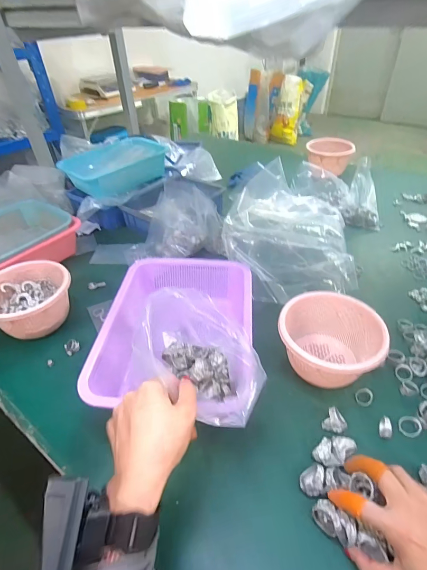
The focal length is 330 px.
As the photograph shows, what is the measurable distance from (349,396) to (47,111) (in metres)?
2.51

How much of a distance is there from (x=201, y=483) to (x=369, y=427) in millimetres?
239

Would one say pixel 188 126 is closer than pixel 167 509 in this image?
No

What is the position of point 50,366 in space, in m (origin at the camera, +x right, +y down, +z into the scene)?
(-0.269, 0.135, 0.538)

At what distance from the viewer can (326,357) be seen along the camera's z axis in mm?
544

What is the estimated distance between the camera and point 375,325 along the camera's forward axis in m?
0.48

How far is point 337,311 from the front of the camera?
0.54 m

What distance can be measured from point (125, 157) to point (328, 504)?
2.974 ft

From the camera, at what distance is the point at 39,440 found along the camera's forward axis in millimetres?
450

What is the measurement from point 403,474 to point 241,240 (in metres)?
0.45

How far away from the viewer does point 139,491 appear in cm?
26.1

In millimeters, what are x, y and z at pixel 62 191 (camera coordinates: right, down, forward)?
(-431, -267, 926)

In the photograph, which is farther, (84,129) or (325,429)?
(84,129)

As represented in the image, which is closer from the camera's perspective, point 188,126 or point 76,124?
point 76,124

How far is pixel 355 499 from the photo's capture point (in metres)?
0.34

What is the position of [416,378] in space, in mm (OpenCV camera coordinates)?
(313, 145, 502)

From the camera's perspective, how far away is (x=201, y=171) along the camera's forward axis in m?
1.03

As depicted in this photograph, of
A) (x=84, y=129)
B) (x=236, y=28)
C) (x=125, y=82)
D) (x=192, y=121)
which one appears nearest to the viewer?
(x=236, y=28)

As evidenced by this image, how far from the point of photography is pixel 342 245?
68.0 centimetres

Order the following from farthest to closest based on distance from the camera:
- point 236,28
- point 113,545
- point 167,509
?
point 167,509 > point 236,28 > point 113,545

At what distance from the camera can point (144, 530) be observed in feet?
0.82

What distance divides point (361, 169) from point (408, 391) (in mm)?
661

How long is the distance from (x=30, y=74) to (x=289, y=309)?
237.7cm
